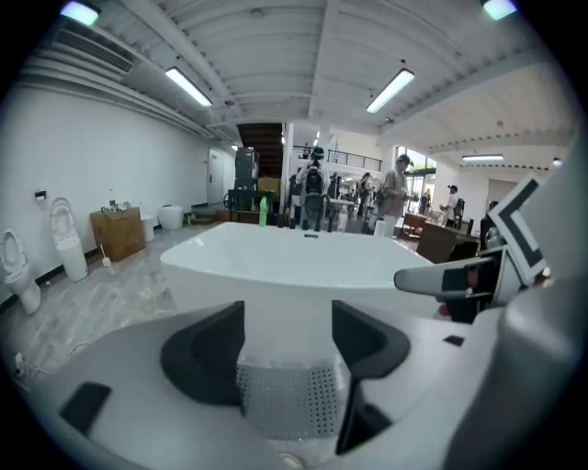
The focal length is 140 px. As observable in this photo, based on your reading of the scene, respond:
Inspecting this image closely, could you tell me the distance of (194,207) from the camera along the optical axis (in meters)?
3.638

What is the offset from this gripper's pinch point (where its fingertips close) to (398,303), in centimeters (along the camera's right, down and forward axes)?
(43.4, 23.5, 35.7)

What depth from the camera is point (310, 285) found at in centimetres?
44.2

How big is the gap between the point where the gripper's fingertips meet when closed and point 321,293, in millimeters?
381

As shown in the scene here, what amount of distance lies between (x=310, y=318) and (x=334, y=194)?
3.586 meters

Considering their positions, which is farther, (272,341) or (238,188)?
(238,188)

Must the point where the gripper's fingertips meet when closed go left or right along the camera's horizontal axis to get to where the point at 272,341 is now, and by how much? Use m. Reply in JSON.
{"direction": "left", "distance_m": 0.109}

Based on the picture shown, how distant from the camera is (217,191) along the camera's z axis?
4.777m

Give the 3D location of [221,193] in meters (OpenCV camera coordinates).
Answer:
(-2.887, -1.700, 5.110)

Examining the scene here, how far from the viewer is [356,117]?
2504 millimetres

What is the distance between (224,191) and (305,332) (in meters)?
6.006

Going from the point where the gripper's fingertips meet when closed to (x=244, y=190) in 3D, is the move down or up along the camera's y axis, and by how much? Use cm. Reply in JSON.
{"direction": "up", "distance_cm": 102.8}

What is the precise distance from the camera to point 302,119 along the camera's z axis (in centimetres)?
271.5

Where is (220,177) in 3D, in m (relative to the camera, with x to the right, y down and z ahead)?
(-2.846, -2.243, 4.789)

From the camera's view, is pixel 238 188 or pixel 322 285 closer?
pixel 322 285

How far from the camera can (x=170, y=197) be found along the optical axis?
104.63 inches

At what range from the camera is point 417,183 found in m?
5.374

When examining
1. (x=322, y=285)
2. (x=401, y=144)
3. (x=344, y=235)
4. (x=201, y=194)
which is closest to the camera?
(x=322, y=285)

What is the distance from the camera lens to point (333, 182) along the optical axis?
356.6 centimetres

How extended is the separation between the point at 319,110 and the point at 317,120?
0.833ft

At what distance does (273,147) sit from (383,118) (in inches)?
120.36

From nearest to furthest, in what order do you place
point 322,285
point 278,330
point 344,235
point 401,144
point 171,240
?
point 322,285 < point 278,330 < point 344,235 < point 171,240 < point 401,144

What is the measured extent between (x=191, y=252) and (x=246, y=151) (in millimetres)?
3433

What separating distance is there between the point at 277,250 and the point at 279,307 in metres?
0.488

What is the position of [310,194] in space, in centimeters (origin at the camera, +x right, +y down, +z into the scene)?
(25.9, -64.0, 209.2)

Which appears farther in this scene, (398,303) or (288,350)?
(288,350)

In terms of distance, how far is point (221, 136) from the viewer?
11.426 feet
